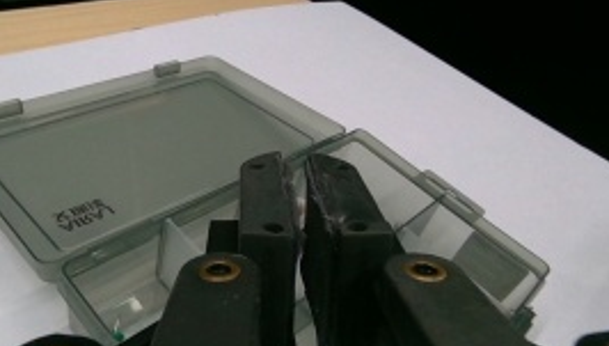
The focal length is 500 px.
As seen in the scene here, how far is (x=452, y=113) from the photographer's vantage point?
0.464 m

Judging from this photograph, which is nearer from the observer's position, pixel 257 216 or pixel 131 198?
pixel 257 216

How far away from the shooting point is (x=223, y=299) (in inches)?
2.60

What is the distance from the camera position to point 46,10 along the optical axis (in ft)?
1.328

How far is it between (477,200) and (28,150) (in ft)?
0.976

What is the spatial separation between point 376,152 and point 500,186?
14.1 cm

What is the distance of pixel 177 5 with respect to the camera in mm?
484

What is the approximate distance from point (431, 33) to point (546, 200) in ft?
1.768

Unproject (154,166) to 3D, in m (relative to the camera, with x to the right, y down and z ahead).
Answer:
(-0.088, -0.004, 0.286)

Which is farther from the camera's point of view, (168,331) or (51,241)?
(51,241)

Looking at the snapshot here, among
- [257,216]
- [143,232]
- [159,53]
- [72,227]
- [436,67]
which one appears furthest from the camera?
[436,67]

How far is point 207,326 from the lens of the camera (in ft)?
0.199

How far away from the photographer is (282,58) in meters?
0.446

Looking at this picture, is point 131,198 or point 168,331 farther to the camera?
point 131,198

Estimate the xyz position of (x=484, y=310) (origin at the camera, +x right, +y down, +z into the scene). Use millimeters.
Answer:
(24, 18, 67)

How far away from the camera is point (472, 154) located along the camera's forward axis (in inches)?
16.41

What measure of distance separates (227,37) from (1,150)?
0.236 m

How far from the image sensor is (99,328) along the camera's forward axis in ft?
0.541

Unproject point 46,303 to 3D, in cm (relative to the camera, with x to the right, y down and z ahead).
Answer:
(-11.3, 5.7, 20.7)

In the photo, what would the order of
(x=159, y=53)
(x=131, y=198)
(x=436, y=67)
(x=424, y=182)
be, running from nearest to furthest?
(x=131, y=198), (x=424, y=182), (x=159, y=53), (x=436, y=67)

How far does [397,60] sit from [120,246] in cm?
38.7

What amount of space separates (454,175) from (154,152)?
22.2 centimetres

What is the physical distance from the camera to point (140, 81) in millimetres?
340
